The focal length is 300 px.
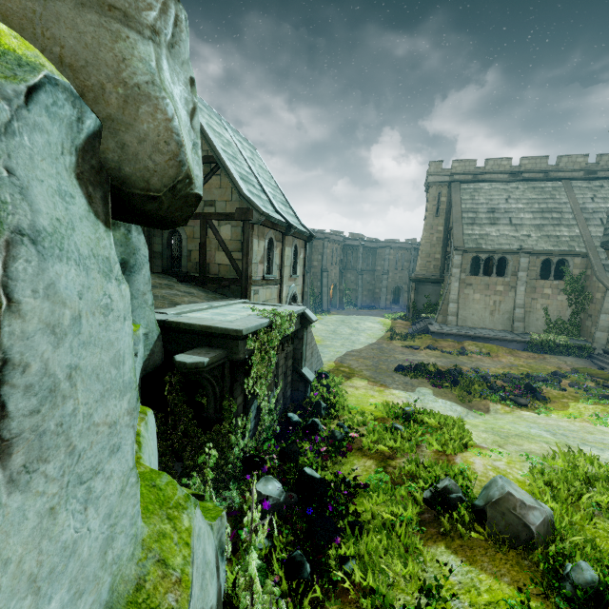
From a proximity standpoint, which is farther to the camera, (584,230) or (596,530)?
(584,230)

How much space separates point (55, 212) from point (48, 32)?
1.48 m

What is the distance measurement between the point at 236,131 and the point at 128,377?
19.3 m

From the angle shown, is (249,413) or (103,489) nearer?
(103,489)

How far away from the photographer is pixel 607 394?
15.0 metres

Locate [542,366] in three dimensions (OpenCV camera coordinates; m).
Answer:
(15.12, 3.95, 19.31)

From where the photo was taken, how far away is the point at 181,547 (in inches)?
122

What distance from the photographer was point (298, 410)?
11297 mm

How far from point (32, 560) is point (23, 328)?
142cm

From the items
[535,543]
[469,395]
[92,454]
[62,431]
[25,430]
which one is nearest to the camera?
[25,430]

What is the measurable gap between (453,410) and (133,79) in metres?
14.2

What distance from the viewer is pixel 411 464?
7055 mm

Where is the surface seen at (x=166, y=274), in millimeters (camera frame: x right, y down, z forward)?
(-6474, -1411, 14336)

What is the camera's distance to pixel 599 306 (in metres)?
21.8

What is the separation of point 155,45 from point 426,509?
26.6 feet

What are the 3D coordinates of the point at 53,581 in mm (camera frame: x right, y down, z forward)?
(-1626, 1799, 1975)

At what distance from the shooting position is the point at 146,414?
478cm

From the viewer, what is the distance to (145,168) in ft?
9.55

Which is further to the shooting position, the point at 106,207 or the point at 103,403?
the point at 106,207

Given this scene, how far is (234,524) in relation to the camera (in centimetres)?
612

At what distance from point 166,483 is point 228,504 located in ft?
13.6

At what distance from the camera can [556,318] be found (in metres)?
24.3

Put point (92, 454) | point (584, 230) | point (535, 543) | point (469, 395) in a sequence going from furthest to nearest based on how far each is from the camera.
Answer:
point (584, 230) > point (469, 395) > point (535, 543) > point (92, 454)
